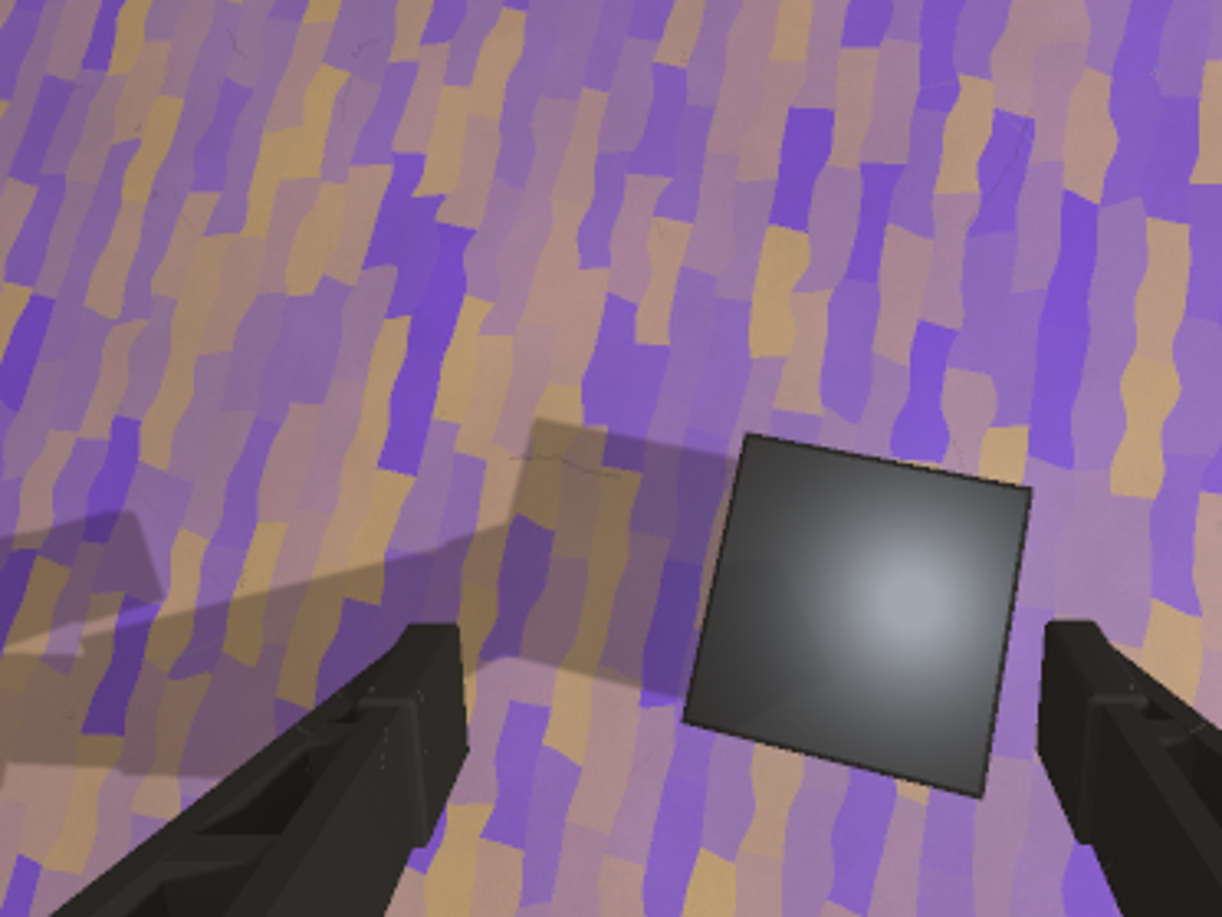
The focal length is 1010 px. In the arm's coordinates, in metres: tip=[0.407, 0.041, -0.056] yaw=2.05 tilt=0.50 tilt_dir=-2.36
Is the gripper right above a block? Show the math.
Block: pixel (862, 612)
Going straight down, the gripper lands at: (792, 667)
Error right in the image ≈ 0.011 m
Error up in the image ≈ 0.009 m
Image right, in the arm's axes = (cos(yaw), sin(yaw)) = (cos(2.05), sin(2.05)) = (-0.461, 0.887)
Image up, in the arm's axes = (-sin(yaw), cos(yaw)) = (-0.887, -0.461)
Move = error right × image right + error up × image up = 0.011 × (-0.461, 0.887) + 0.009 × (-0.887, -0.461) = (-0.013, 0.006) m
New position = tip + move = (0.407, 0.041) + (-0.013, 0.006) = (0.394, 0.047) m
Length of the move = √((-0.013)² + 0.006²) = 0.014 m
Lined up (within 0.02 m)? 0.014 < 0.02, so yes
